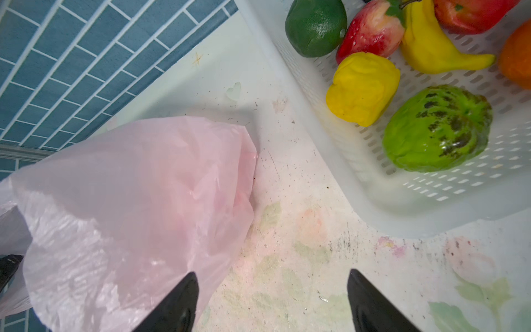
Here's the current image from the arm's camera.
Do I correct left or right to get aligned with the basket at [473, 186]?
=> Right.
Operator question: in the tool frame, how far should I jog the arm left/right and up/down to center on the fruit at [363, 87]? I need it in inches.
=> 3.7 in right and 2.9 in up.
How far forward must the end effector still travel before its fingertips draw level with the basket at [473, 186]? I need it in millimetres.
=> Approx. 47 mm.
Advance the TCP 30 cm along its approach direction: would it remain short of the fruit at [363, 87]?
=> No.
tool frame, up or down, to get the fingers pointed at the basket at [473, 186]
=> Up.
